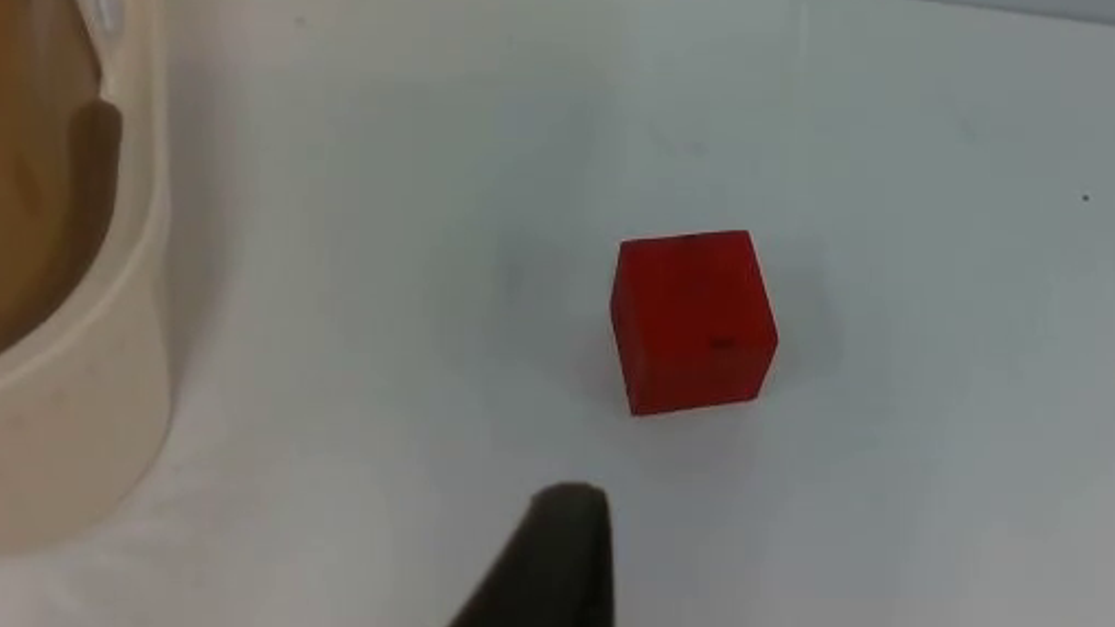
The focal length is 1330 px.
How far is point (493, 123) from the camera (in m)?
0.584
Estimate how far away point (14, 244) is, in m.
0.357
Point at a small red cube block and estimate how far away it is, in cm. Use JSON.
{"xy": [695, 321], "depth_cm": 47.7}
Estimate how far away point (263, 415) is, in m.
0.489
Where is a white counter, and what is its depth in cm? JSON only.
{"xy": [1026, 312], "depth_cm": 56.0}
